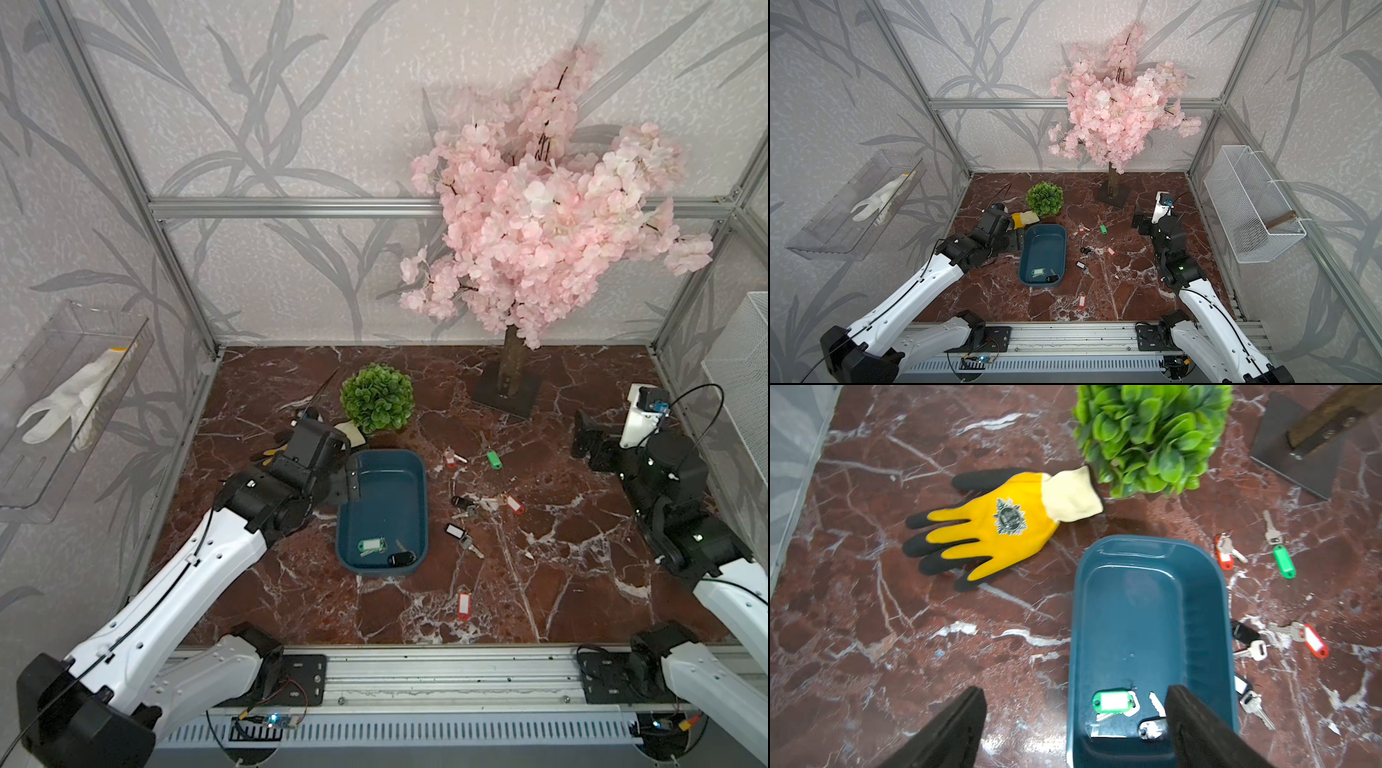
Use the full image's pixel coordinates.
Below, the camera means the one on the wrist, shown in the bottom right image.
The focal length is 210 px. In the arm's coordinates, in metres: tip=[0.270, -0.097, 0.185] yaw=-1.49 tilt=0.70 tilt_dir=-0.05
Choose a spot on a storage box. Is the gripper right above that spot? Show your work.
Storage box: pixel (1133, 617)
Going straight down, the gripper lands at: (1059, 652)
Gap right in the picture ≈ 0.097 m
Gap up in the picture ≈ 0.039 m
Picture right, in the arm's axes = (cos(yaw), sin(yaw)) = (cos(-1.49), sin(-1.49)) = (0.081, -0.997)
Picture up, in the arm's axes = (-sin(yaw), cos(yaw)) = (0.997, 0.081)
Move = gap right * picture right + gap up * picture up = 0.097 * (0.081, -0.997) + 0.039 * (0.997, 0.081) = (0.047, -0.094) m
Target = tip + move = (0.270, -0.097) + (0.047, -0.094) = (0.317, -0.191) m
Distance to move = sqrt(0.047^2 + (-0.094)^2) = 0.105 m
Lined up (within 0.02 m)? 0.105 >= 0.02, so no
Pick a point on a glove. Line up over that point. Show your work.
Glove: pixel (985, 534)
Going straight down, the gripper lands at: (1059, 652)
Gap right in the picture ≈ -0.092 m
Gap up in the picture ≈ 0.132 m
Picture right, in the arm's axes = (cos(yaw), sin(yaw)) = (cos(-1.49), sin(-1.49)) = (0.081, -0.997)
Picture up, in the arm's axes = (-sin(yaw), cos(yaw)) = (0.997, 0.081)
Move = gap right * picture right + gap up * picture up = -0.092 * (0.081, -0.997) + 0.132 * (0.997, 0.081) = (0.124, 0.102) m
Target = tip + move = (0.270, -0.097) + (0.124, 0.102) = (0.394, 0.005) m
Distance to move = sqrt(0.124^2 + 0.102^2) = 0.161 m
Lined up before the move (within 0.02 m)? 0.161 >= 0.02, so no
